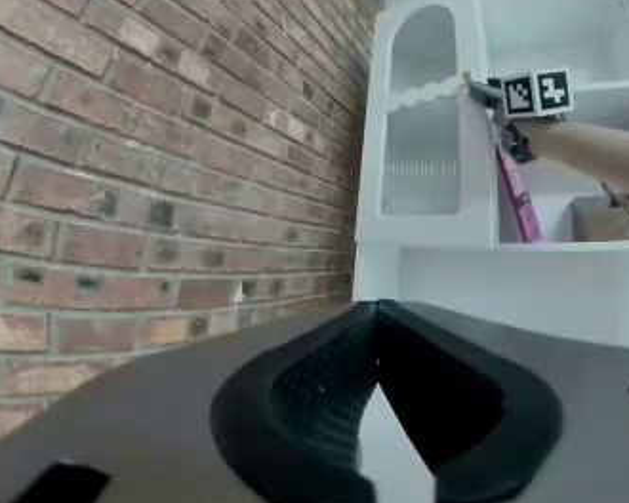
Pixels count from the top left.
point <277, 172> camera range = 23.4 in
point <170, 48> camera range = 14.3 in
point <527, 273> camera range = 24.9 in
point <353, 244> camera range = 34.9 in
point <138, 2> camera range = 11.8 in
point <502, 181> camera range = 20.4 in
